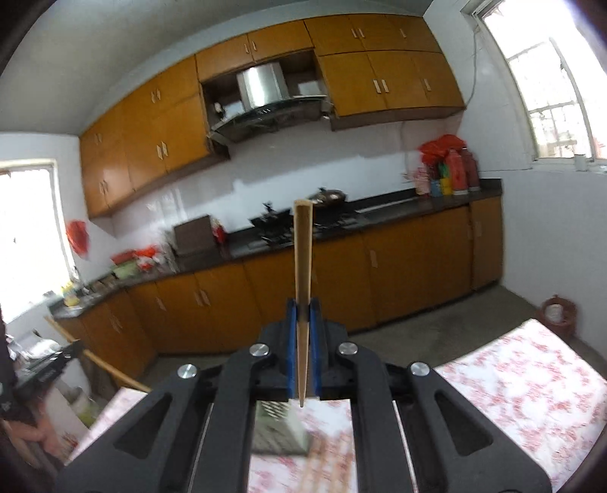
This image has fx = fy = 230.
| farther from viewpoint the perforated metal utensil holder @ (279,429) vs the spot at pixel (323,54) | spot at pixel (323,54) |
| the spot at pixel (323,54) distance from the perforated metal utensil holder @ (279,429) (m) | 1.9 |
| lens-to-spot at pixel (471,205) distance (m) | 1.3 |
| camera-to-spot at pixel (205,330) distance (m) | 1.6 |
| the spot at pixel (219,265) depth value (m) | 1.4 |
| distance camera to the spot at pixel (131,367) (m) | 1.3 |
